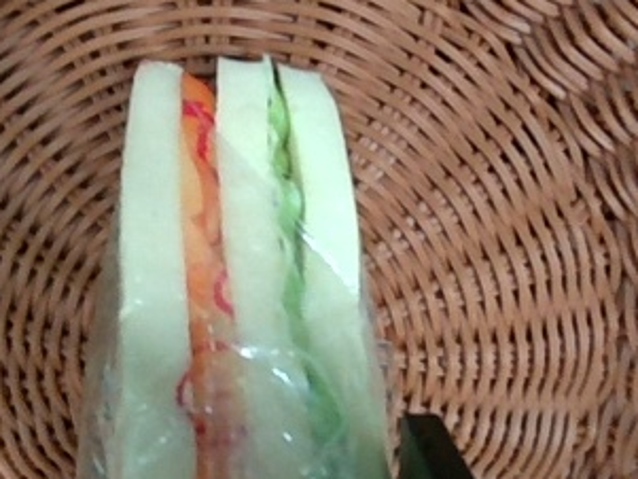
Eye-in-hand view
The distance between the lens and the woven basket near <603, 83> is 203 mm.
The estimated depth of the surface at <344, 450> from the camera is 152 mm.
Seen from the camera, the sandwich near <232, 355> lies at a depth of 154 mm.
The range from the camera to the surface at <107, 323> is 168 mm.
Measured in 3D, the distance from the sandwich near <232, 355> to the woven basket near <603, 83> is 116 mm.
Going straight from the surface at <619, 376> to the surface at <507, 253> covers 50 mm.
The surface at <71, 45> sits 204 mm from the camera.
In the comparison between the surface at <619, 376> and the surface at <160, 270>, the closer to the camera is the surface at <160, 270>.
